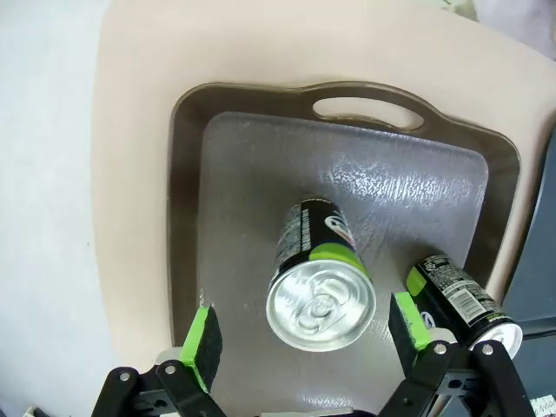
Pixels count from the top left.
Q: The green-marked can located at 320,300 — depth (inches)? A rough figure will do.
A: 6 inches.
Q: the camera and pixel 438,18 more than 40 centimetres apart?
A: No.
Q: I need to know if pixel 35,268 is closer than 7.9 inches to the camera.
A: No.
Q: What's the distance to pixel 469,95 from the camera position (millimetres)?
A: 220 millimetres.
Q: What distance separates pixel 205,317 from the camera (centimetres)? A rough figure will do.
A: 12 centimetres.
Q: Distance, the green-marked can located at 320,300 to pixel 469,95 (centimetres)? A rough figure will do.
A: 22 centimetres.
